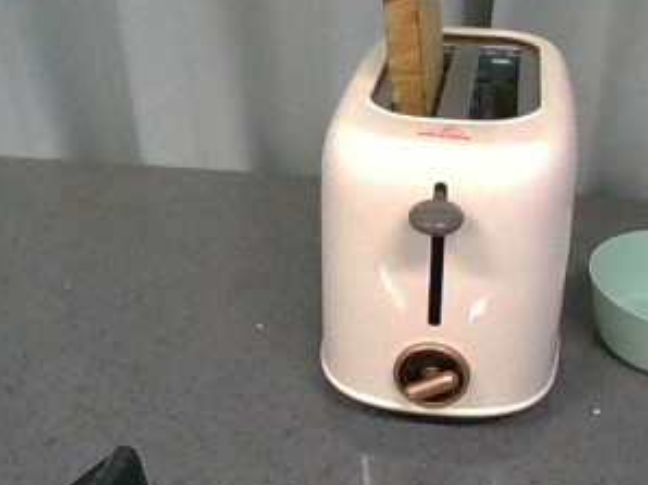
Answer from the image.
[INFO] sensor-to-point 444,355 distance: 42.8 cm
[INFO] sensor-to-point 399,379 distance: 44.1 cm
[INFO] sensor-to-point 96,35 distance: 75.5 cm
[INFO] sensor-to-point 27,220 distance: 71.1 cm
